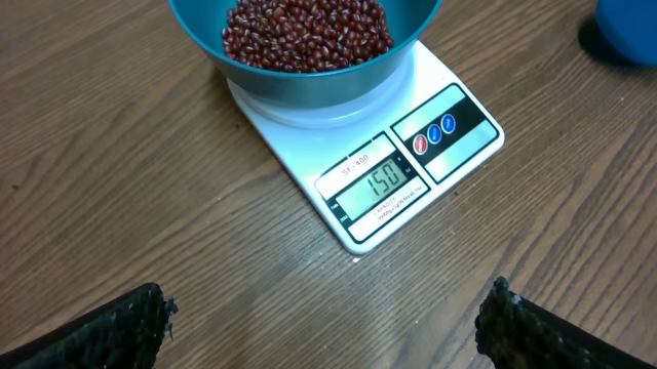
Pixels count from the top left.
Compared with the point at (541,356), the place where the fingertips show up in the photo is higher.
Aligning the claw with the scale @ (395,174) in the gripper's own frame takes 48 mm to the right and 27 mm down.
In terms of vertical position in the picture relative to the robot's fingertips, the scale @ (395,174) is further up.
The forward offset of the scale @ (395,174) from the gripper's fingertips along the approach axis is 149 mm.
